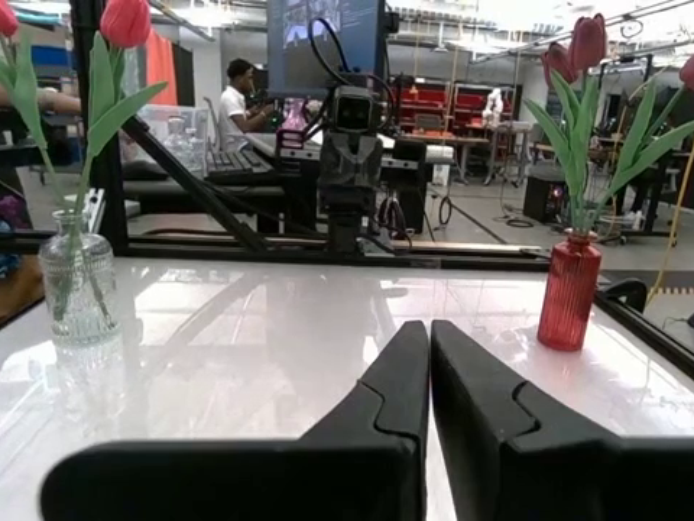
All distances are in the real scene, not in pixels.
Prompt: How far does the spot at (x=44, y=440) sit from the spot at (x=633, y=258)? Roughly is fine. Reply in plain English.
Response: The segment joining the spot at (x=633, y=258) and the spot at (x=44, y=440) has a length of 4825 millimetres.

Prompt: Work out how far the spot at (x=456, y=41) is from the spot at (x=220, y=143). Roughly is fine. Reply in plain English.
Response: The actual distance between the spot at (x=456, y=41) and the spot at (x=220, y=143) is close to 4368 millimetres.

Prompt: closer to camera: the spot at (x=44, y=440) or the spot at (x=16, y=77)? Reply in plain English.
Response: From the camera's viewpoint, the closer of the spot at (x=44, y=440) and the spot at (x=16, y=77) is the spot at (x=44, y=440).

Prompt: What's the length of the vector from the spot at (x=16, y=77) to the spot at (x=571, y=174)? Roughly is fine. Reply in plain English.
Response: The 3D distance between the spot at (x=16, y=77) and the spot at (x=571, y=174) comes to 542 millimetres.

Prompt: If I'm looking through this camera, how far away is the spot at (x=220, y=143)? Roughly is fine. Reply in plain English.
Response: Seen from the camera, the spot at (x=220, y=143) lies at a depth of 1295 millimetres.

